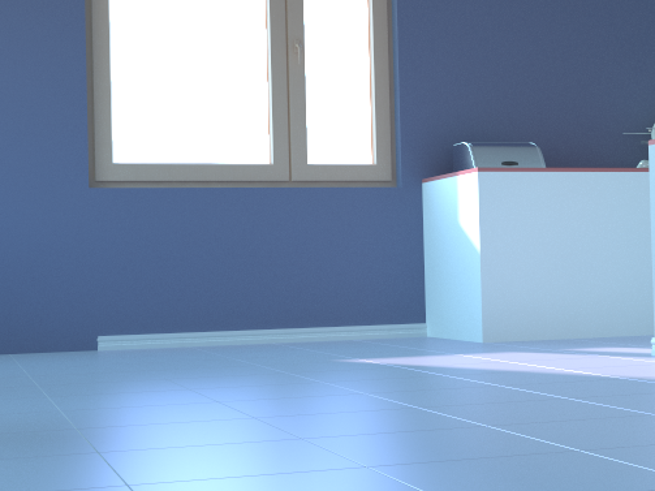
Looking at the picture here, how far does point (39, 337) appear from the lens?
4.94 m

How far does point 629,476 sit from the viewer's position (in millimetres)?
1746

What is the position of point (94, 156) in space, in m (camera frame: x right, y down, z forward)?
(-1.03, -0.39, 5.09)

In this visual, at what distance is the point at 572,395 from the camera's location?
9.37 ft

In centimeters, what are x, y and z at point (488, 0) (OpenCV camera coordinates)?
(79, -120, 567)

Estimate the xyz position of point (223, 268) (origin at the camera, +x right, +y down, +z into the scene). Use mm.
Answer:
(-472, 106, 5212)

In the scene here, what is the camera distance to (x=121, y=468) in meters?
1.91

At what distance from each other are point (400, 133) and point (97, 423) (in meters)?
3.26

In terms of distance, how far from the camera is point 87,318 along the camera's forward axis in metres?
5.01

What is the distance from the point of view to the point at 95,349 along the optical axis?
5.02 m

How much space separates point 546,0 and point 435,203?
1238 mm

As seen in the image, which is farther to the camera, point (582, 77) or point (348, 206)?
point (582, 77)

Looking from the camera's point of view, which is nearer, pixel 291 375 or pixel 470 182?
pixel 291 375

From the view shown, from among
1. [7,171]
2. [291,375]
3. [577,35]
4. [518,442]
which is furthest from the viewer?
[577,35]

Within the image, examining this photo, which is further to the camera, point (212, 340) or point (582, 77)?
point (582, 77)

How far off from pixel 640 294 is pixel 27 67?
2.88 metres

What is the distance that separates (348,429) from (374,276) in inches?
123

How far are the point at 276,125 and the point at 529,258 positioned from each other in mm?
1308

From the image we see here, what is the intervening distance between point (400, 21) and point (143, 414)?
10.9 ft

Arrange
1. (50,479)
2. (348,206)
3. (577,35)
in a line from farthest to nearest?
(577,35), (348,206), (50,479)

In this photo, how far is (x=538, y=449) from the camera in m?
2.01

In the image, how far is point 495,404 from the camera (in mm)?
2699

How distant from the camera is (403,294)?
18.0 feet
